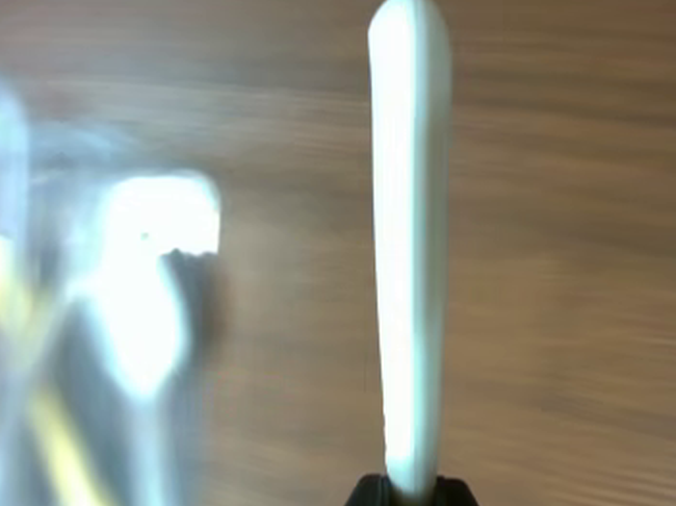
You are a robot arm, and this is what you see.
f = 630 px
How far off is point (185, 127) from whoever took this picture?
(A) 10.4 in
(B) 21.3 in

(A) 10.4 in

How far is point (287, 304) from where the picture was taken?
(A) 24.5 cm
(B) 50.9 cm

(A) 24.5 cm

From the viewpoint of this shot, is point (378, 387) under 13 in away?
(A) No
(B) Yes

(B) Yes

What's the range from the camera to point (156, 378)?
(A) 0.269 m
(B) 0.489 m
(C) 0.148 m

(A) 0.269 m

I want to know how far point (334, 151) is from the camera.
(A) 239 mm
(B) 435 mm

(A) 239 mm

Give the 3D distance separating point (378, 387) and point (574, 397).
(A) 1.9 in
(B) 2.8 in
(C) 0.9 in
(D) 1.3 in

(B) 2.8 in

